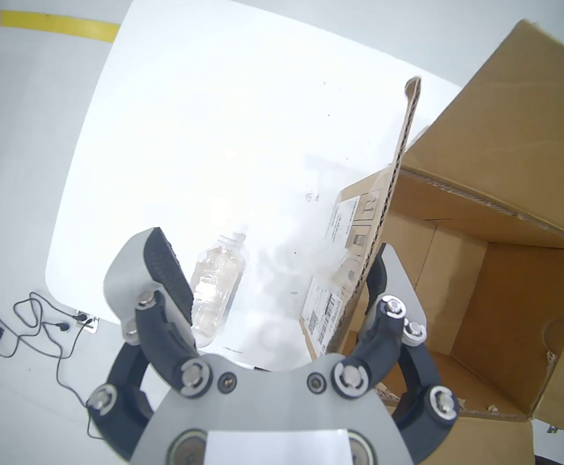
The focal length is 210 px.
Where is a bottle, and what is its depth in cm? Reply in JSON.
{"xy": [214, 281], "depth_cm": 35.7}
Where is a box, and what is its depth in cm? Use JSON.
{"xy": [473, 225], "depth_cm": 28.6}
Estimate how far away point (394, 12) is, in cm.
91.6
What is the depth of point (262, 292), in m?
0.362
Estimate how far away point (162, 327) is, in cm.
7.3
